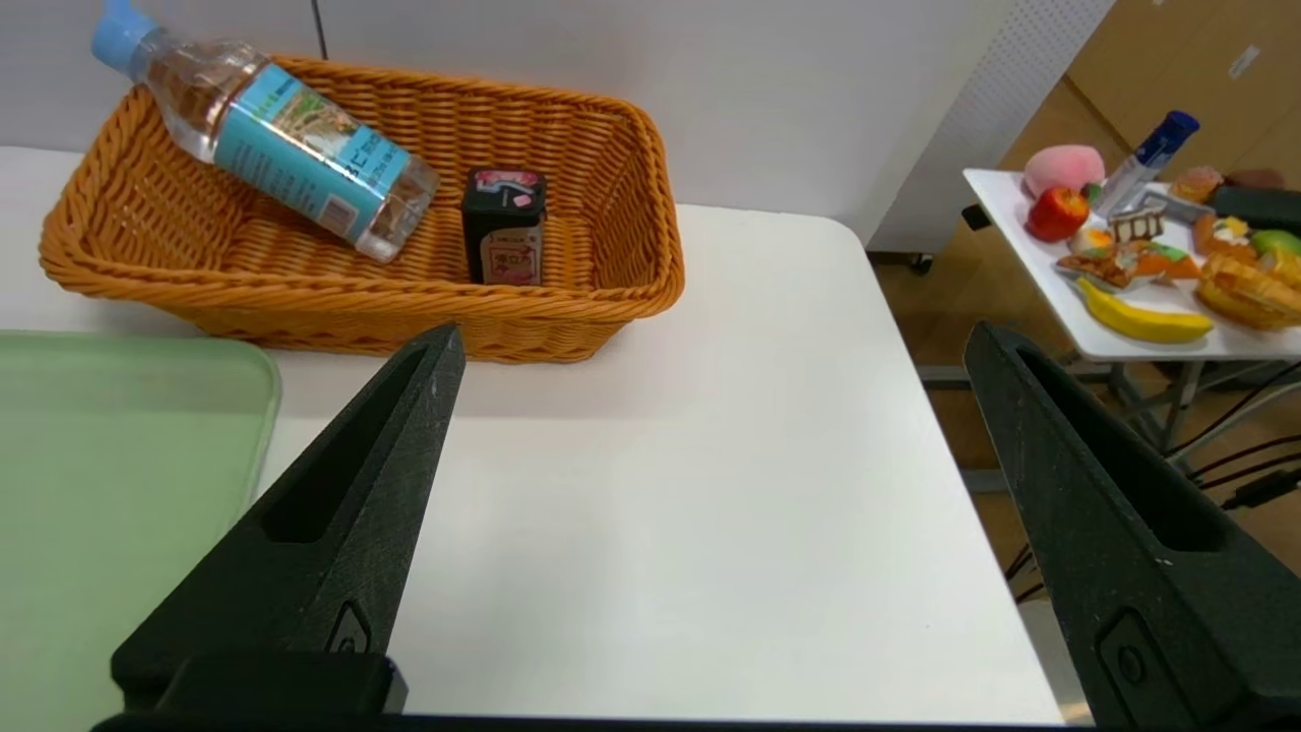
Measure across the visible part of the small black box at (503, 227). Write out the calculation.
True size ≈ 4.1 cm
Endpoints: (463, 227), (542, 227)
Apparent size = 542 − 463 = 79 px
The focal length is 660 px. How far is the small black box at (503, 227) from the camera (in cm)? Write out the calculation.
Distance from the camera = focal length × true size / apparent size = 660 × 4.1 / 79 = 34.3 cm
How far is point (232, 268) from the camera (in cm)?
40.2
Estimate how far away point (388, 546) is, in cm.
9.3
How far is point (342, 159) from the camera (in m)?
0.375
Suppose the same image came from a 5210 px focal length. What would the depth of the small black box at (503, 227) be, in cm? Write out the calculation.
Distance from the camera = focal length × true size / apparent size = 5210 × 4.1 / 79 = 270.4 cm
